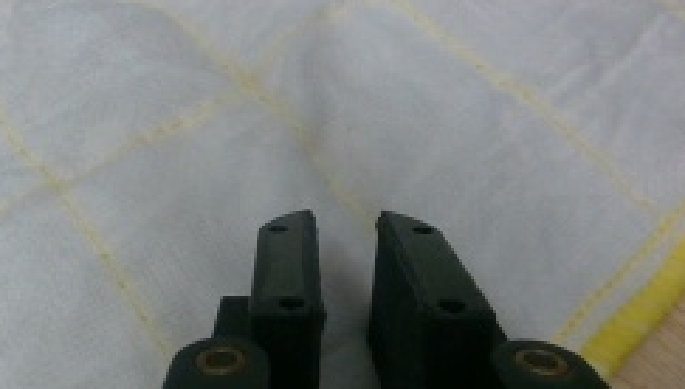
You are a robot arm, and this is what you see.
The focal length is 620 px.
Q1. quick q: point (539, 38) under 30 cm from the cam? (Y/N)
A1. Y

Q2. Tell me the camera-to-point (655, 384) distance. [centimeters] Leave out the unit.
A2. 11.4

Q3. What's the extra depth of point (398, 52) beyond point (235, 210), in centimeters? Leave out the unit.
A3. 2.3

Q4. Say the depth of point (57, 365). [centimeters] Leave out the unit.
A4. 10.2

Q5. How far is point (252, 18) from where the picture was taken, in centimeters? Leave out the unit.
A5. 14.6

